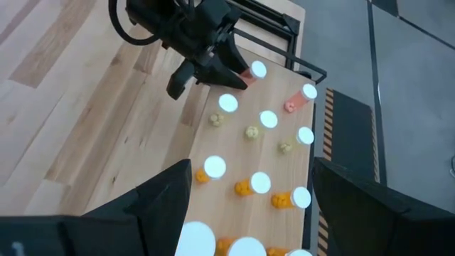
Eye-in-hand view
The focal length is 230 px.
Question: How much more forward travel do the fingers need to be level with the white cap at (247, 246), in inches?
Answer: Looking down the gripper's axis, the fingertips are behind the white cap at (247, 246) by 3.5 inches.

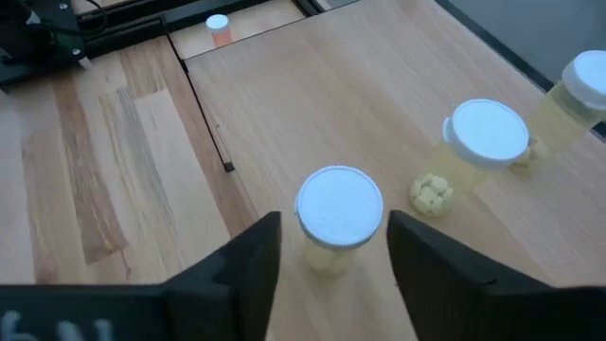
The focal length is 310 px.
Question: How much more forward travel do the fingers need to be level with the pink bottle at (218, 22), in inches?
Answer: Looking down the gripper's axis, the fingertips are behind the pink bottle at (218, 22) by 12.0 inches.

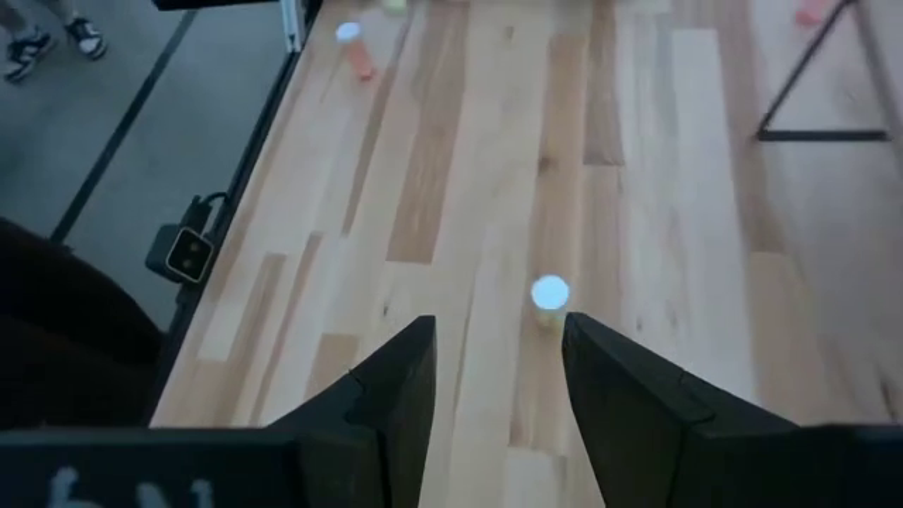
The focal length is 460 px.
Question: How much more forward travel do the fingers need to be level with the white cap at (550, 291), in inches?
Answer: Looking down the gripper's axis, the fingertips are behind the white cap at (550, 291) by 7.9 inches.

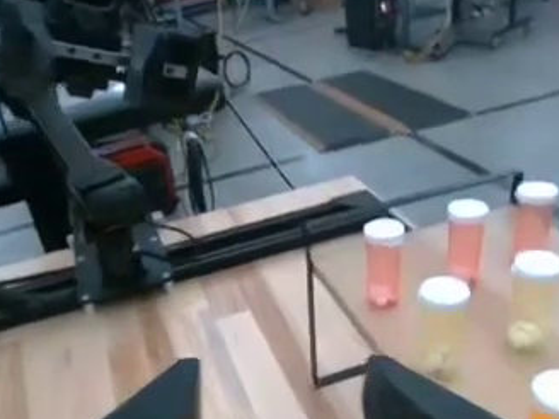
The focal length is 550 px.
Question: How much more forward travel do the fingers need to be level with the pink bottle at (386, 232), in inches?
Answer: Looking down the gripper's axis, the fingertips are behind the pink bottle at (386, 232) by 11.1 inches.

